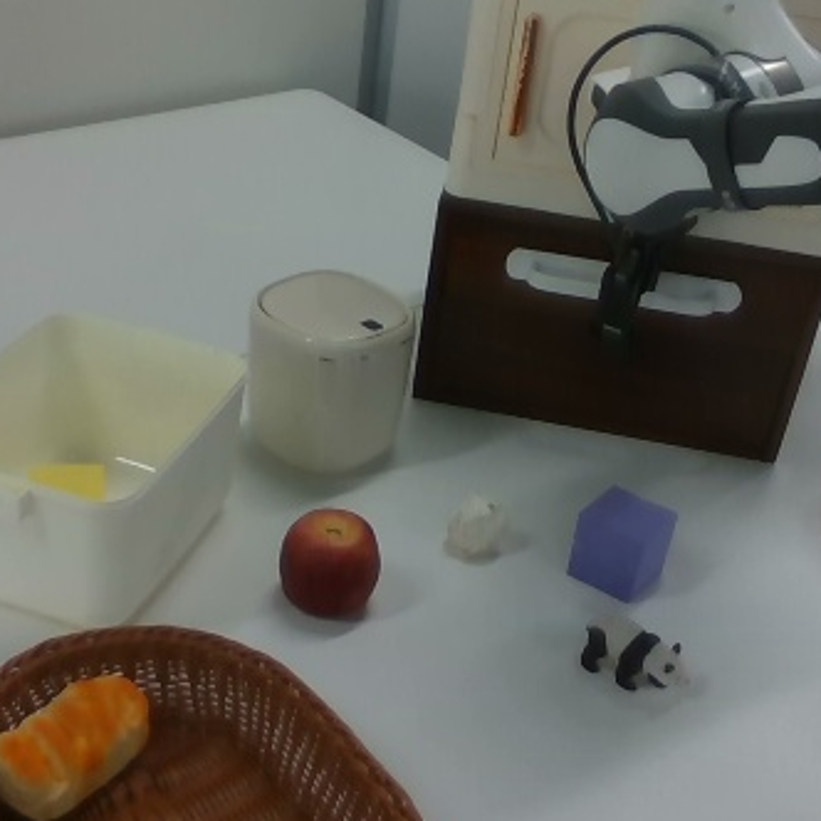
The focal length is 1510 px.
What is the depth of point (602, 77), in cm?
117.9
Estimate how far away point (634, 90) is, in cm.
98.1
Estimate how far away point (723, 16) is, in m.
1.01
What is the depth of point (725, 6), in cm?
100.6
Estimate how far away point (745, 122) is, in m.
0.89
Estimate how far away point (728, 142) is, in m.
0.90
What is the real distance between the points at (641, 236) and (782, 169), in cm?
31.1
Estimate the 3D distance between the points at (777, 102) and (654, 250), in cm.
33.7
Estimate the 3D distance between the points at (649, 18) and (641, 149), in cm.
13.6
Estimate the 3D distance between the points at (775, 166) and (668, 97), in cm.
12.1
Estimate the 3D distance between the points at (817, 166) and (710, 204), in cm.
9.5
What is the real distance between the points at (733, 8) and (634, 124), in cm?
11.7
